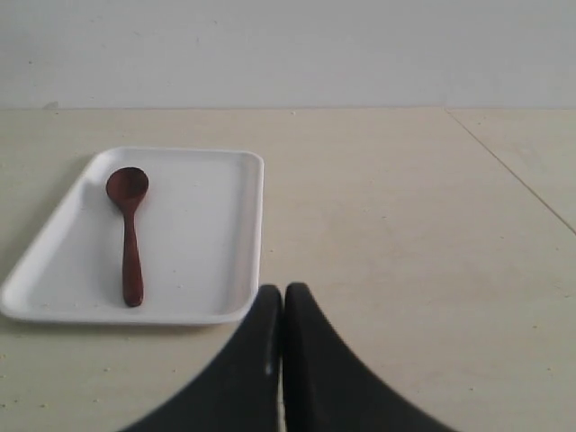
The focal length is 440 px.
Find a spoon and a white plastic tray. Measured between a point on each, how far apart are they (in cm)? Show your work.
Spoon: at (127, 186), depth ≈ 45.9 cm
White plastic tray: at (199, 215), depth ≈ 44.6 cm
Difference in the image plane ≈ 8.2 cm
Depth difference = 45.9 − 44.6 = 1.3 cm
Straight-line distance = √(difference in the image plane² + depth difference²) = √(8.2² + 1.3²) = 8.3 cm
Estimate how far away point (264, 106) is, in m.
0.673
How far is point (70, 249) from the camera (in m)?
0.393
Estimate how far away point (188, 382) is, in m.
0.296
